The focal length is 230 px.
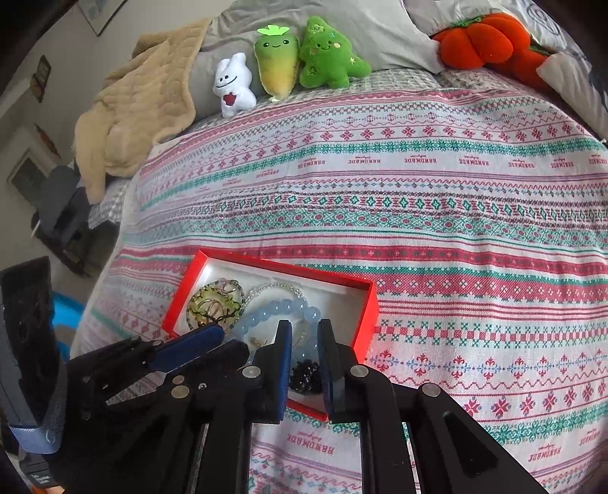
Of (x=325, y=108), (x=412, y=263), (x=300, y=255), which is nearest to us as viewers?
(x=412, y=263)

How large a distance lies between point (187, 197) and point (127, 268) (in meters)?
0.178

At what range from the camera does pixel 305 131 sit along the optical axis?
1.011ft

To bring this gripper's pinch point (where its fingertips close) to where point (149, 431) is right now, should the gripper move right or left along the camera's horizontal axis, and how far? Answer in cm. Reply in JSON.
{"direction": "left", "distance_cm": 4.8}

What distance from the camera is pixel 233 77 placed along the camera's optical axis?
43.0 centimetres

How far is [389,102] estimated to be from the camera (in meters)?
0.272

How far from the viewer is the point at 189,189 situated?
40.0 cm

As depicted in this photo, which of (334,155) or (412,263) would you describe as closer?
(412,263)

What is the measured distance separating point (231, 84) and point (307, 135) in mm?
363

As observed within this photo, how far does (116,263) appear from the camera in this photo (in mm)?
381

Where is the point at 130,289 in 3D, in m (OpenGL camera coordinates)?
(-0.283, -0.036, -0.302)

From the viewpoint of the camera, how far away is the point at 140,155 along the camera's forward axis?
65.1 centimetres

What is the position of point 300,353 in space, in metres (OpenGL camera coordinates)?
(-0.003, -0.060, -0.155)

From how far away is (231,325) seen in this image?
0.592ft

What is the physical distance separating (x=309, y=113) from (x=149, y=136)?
69.5cm

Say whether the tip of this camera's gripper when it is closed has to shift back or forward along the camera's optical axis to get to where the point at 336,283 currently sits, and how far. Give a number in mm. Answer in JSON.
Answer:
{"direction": "forward", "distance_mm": 36}

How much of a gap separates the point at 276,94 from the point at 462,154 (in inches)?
17.77

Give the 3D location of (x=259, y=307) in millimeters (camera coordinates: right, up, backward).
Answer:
(-37, -33, -185)

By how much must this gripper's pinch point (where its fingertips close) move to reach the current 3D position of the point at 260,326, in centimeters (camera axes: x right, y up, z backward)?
(-3.7, -1.1, -5.1)

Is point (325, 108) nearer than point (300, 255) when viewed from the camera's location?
No

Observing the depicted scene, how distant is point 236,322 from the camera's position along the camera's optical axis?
0.593 ft

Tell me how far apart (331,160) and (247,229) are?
139 mm

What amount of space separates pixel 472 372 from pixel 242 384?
0.532 ft

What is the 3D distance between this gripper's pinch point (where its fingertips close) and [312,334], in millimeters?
32

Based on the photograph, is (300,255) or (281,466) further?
(300,255)

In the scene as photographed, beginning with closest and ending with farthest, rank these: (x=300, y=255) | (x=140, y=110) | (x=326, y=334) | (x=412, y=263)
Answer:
(x=326, y=334) → (x=412, y=263) → (x=300, y=255) → (x=140, y=110)

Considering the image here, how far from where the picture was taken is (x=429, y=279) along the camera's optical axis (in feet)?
0.579
